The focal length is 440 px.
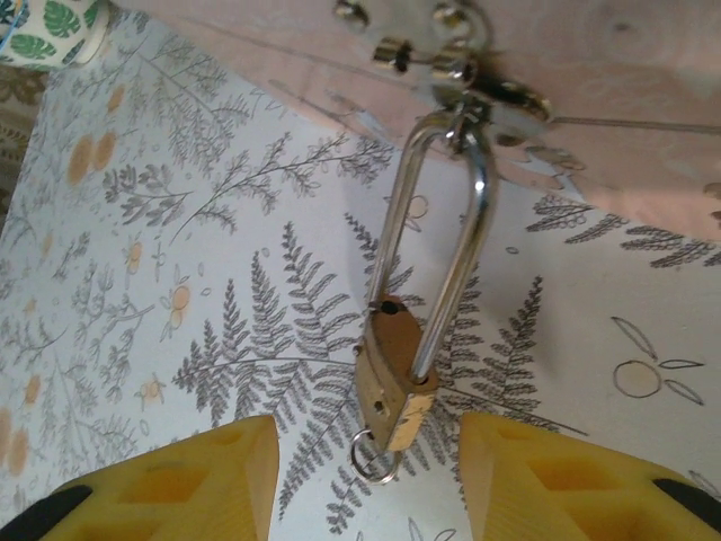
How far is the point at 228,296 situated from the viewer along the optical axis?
183 millimetres

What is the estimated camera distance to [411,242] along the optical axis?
134mm

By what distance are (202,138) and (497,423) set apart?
0.199 m

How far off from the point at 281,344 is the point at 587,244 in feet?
0.343

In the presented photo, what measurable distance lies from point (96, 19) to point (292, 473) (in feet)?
1.204

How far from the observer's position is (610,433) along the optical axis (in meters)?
0.094

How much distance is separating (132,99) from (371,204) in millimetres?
225

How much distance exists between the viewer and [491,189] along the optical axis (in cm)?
7.3

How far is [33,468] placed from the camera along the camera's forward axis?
261 millimetres

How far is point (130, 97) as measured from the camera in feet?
0.947

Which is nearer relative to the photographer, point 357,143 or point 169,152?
point 357,143

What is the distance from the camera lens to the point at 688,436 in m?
0.086

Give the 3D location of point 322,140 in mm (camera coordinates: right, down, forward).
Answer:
(-16, -49, 168)

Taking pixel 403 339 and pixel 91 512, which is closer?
pixel 91 512

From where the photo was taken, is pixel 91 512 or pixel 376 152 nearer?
pixel 91 512

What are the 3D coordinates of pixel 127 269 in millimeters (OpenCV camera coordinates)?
(-130, 0, 240)

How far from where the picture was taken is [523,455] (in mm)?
71

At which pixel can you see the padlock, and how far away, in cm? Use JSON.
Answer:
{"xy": [394, 378], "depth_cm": 9.8}
